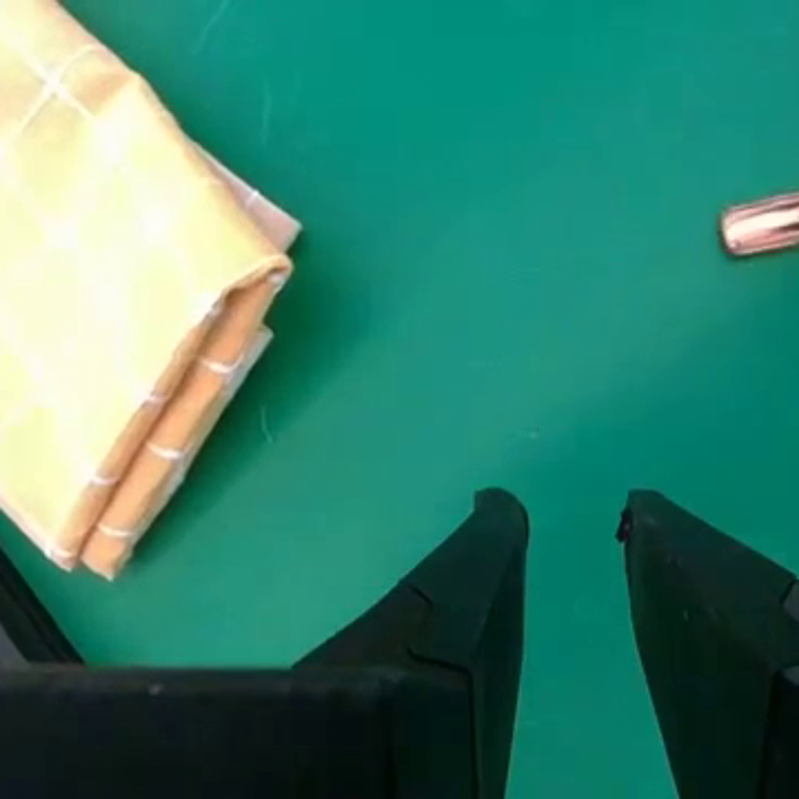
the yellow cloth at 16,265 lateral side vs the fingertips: left
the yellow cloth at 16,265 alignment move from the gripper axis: left by 6 in, up by 1 in
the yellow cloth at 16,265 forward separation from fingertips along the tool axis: 5 in
